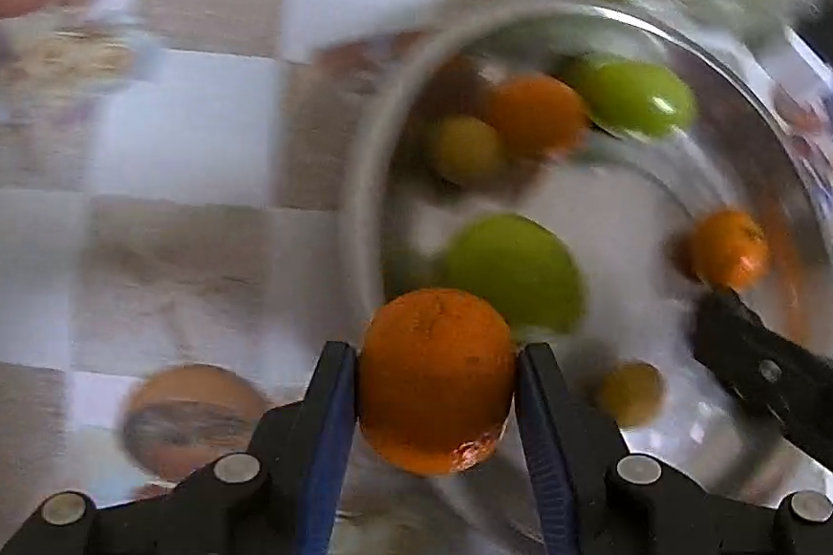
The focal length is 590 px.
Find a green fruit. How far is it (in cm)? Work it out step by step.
Location: (512, 262)
Opposite edges: (459, 232), (582, 313)
Size in the image = √((582 - 459)² + (313 - 232)²) = 147 px
Real size ≈ 5.0 cm
Depth = focal length · real size / size in the image = 590 · 5.0 / 147 = 20.1 cm
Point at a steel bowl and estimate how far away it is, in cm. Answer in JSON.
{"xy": [623, 197], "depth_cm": 25.0}
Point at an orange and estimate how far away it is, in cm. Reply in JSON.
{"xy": [437, 352], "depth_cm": 11.1}
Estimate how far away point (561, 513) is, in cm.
7.3
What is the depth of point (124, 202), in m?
0.18
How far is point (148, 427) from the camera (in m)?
0.16
